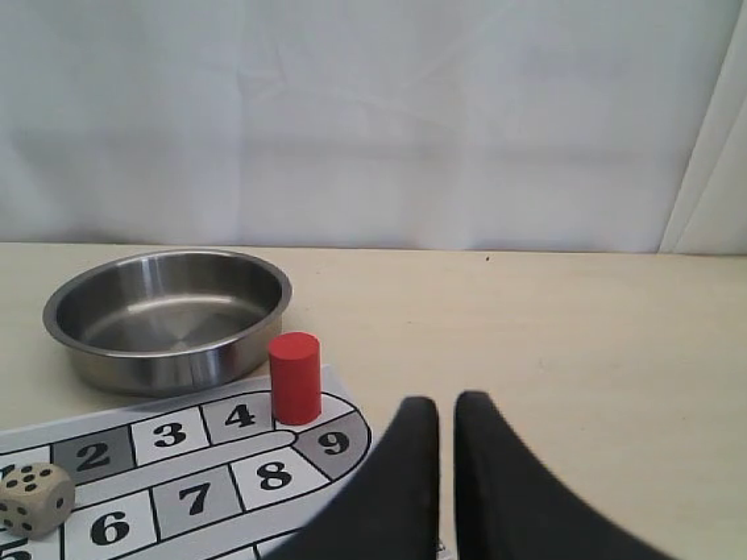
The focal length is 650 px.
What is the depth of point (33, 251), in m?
0.684
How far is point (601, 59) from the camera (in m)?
0.651
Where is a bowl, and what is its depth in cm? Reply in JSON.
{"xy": [162, 323], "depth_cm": 55.7}
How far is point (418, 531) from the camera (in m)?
0.072
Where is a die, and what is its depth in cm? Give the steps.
Position in the image: (36, 493)
Edges: (37, 463), (37, 535)
Apparent span = 535 - 463 = 72 px
Physical span ≈ 3.8 cm
Depth = focal length * physical span / apparent span = 650 * 3.8 / 72 = 34.3 cm
